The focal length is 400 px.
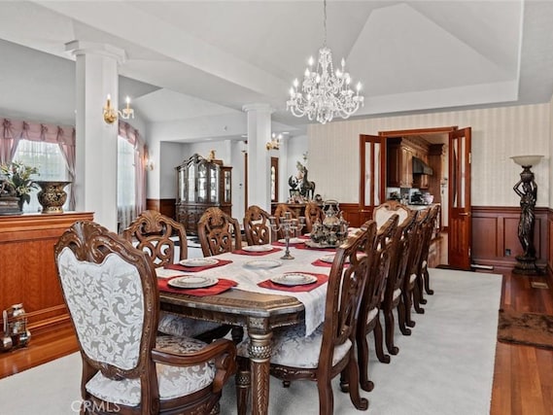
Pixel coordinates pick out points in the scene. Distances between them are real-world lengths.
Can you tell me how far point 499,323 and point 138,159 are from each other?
29.5ft

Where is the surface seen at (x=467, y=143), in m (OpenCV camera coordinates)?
(2.90, -0.97, 6.04)

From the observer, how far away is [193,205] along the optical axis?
10.6 metres

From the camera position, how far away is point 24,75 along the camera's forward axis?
7017 millimetres

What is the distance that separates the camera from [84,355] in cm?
164

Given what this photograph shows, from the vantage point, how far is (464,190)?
244 inches

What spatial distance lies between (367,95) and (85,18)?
4.59 metres

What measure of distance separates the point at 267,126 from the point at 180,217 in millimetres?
5336

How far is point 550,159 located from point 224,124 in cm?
660

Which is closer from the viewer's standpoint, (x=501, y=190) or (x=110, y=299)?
(x=110, y=299)

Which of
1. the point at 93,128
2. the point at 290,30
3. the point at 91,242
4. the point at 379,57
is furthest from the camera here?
the point at 379,57

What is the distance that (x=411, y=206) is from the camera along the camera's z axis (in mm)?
10181

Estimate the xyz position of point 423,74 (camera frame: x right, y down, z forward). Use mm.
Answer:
(2211, -2005, 6030)

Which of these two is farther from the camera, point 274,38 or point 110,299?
point 274,38

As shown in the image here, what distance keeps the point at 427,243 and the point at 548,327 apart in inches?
49.6

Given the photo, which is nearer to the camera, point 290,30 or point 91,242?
point 91,242

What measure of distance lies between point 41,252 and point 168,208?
7657 mm

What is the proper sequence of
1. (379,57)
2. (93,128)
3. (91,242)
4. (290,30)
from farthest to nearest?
(379,57), (290,30), (93,128), (91,242)

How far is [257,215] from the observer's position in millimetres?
3837

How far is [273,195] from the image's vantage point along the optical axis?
38.3 ft

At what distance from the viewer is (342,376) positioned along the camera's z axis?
7.91 ft

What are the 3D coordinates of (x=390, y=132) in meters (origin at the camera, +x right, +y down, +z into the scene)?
(1.97, -1.30, 6.96)

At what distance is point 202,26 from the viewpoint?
14.0 feet
